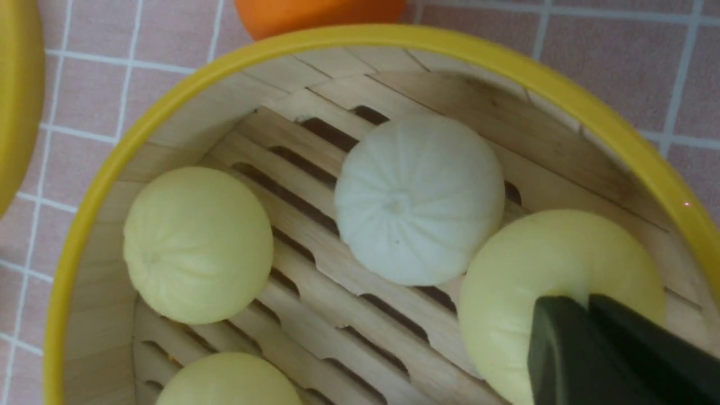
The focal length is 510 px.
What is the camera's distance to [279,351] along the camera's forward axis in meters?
0.194

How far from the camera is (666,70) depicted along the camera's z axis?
0.176 m

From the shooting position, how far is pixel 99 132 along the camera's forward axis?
0.259m

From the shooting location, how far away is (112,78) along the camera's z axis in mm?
256

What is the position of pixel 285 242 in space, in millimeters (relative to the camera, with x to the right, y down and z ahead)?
(-32, 12, 194)

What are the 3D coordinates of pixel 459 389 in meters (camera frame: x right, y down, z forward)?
(0.029, 0.058, 0.167)

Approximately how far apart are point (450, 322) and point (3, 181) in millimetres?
243

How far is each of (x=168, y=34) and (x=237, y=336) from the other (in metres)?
0.147

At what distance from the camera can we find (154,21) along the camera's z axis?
0.247 meters

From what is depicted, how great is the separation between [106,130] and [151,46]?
0.049 m

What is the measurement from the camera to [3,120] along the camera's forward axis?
0.251 m

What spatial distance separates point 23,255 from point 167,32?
5.76 inches

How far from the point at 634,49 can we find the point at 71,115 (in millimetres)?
259

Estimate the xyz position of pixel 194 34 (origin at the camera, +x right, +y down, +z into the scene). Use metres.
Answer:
(-0.082, -0.083, 0.240)

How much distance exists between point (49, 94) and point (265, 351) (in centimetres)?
18.4

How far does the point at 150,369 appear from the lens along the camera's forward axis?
207 millimetres

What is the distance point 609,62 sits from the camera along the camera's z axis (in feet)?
0.598

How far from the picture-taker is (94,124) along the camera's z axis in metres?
0.259
